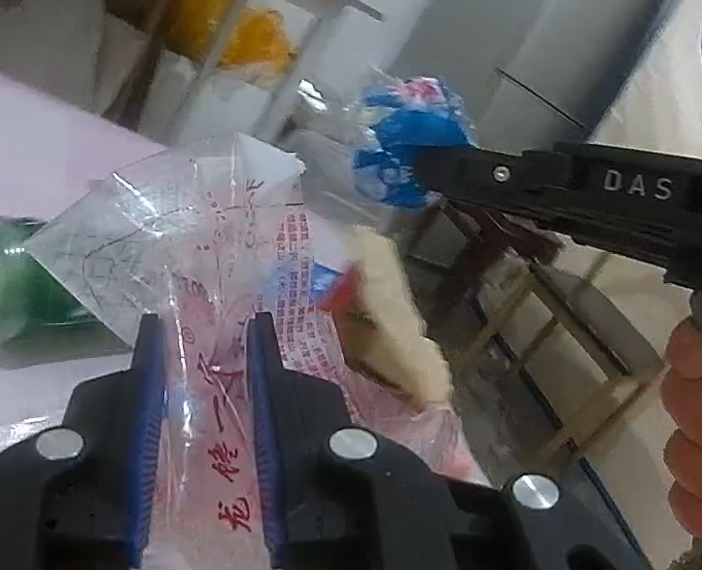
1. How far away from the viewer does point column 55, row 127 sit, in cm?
Approx. 53.4 cm.
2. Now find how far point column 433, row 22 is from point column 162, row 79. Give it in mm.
Approx. 1159 mm.
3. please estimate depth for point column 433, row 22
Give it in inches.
Approx. 85.8 in.
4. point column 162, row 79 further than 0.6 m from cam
Yes.
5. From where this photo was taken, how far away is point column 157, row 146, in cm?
Approx. 63.2 cm.
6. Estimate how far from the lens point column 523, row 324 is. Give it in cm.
Approx. 196.6 cm.
